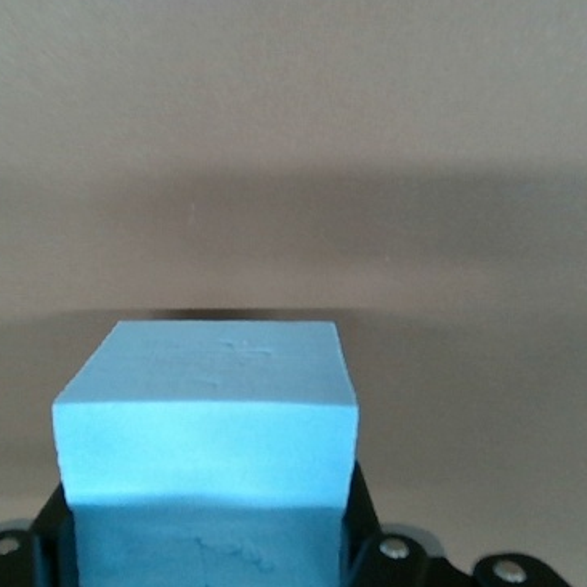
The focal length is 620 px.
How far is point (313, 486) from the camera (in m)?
0.121
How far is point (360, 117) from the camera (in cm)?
19.2
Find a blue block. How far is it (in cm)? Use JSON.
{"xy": [206, 433], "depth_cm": 11.9}
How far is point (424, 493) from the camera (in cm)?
22.8
